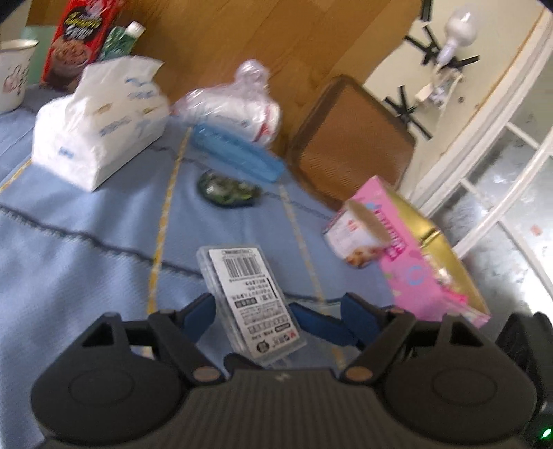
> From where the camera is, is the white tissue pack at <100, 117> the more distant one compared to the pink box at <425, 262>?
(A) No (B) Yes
A
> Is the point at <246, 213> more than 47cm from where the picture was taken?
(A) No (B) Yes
A
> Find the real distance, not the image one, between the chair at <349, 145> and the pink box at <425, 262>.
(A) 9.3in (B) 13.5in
B
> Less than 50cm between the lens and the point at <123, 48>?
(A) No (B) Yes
B
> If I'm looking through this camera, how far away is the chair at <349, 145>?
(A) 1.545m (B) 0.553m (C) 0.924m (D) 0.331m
B
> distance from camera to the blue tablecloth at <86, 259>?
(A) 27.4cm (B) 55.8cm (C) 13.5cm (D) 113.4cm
C
